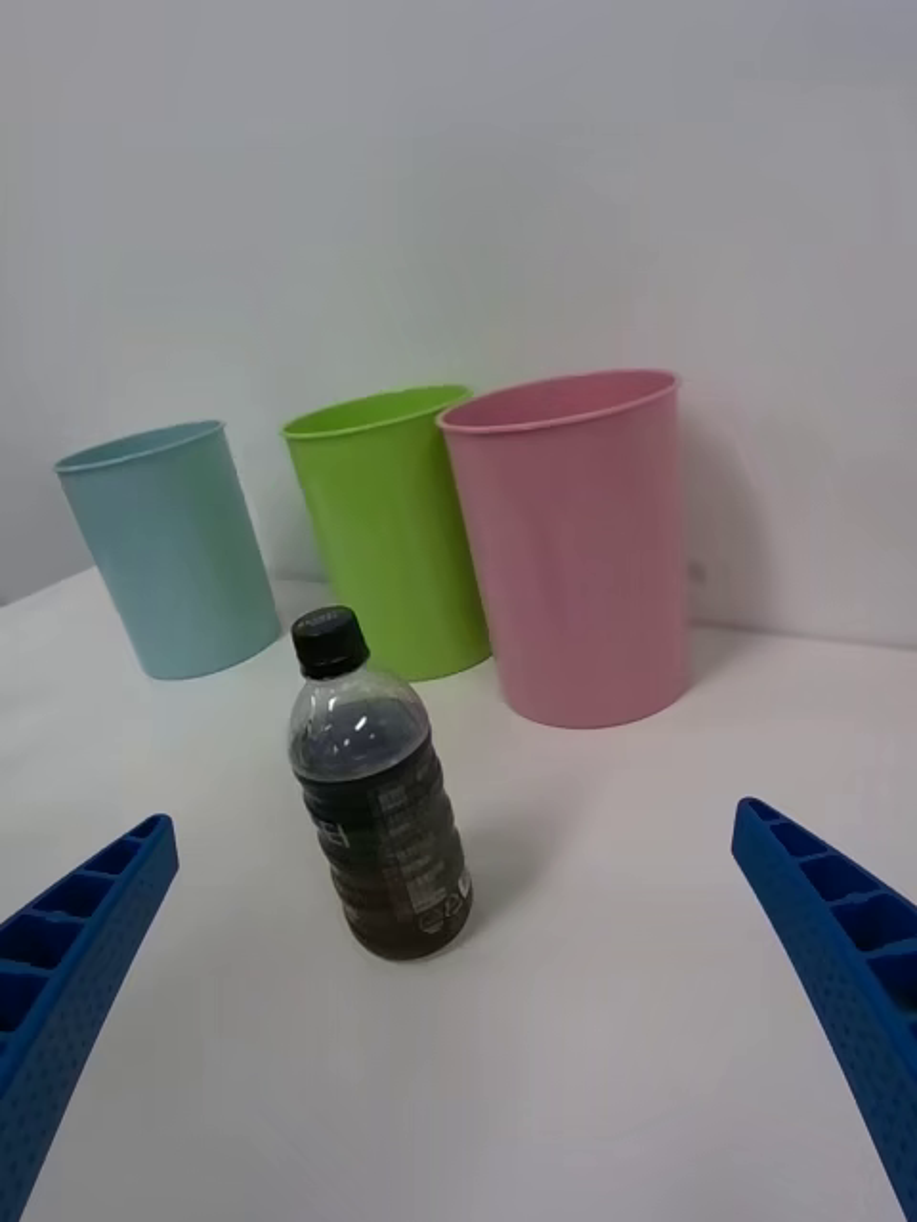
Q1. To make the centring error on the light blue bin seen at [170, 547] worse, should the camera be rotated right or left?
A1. right

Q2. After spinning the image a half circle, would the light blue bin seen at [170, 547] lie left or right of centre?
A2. right

